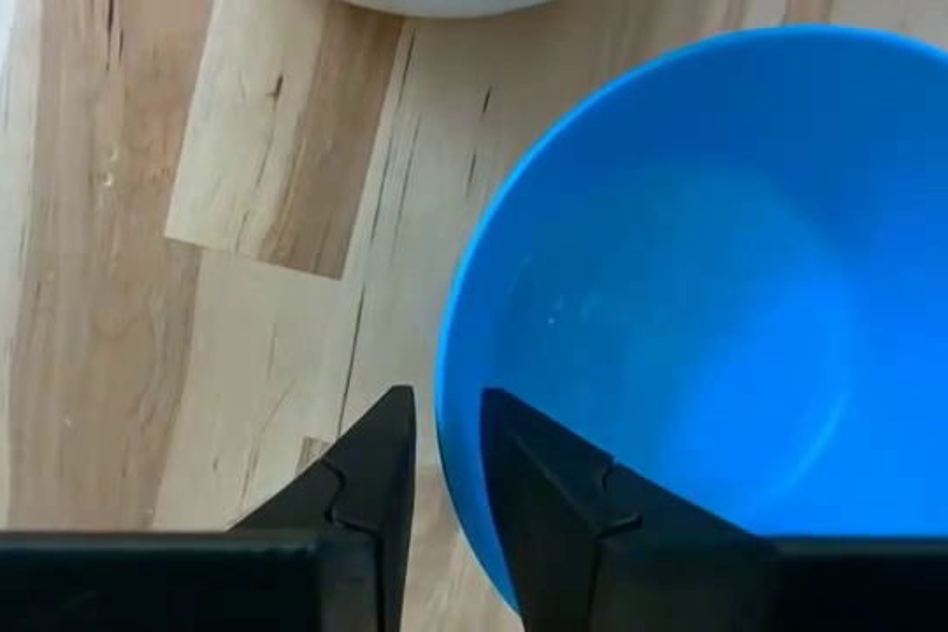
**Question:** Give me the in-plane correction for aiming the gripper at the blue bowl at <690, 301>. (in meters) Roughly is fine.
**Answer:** 0.06 m right; 0.01 m up

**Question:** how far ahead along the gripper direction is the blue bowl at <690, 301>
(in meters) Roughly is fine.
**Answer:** 0.04 m

